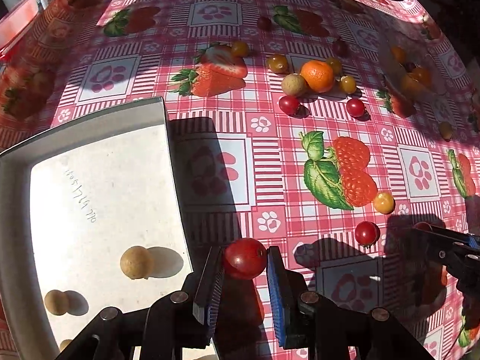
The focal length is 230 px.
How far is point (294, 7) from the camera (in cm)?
28.5
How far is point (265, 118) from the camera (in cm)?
22.3
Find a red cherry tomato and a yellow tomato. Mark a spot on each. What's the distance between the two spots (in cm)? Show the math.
Red cherry tomato: at (245, 256), depth: about 10.8 cm
Yellow tomato: at (384, 203), depth: about 19.7 cm
Gap across the image: about 13.6 cm
Depth gap = 19.7 - 10.8 = 8.9 cm
Straight-line distance = sqrt(gap across the image^2 + depth gap^2) = sqrt(13.6^2 + 8.9^2) = 16.3 cm
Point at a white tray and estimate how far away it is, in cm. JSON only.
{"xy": [86, 190], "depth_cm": 18.0}
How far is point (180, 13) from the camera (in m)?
0.256
